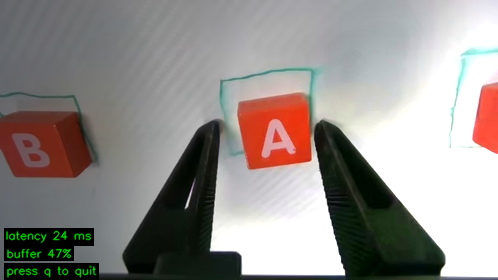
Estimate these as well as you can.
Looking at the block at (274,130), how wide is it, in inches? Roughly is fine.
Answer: 1
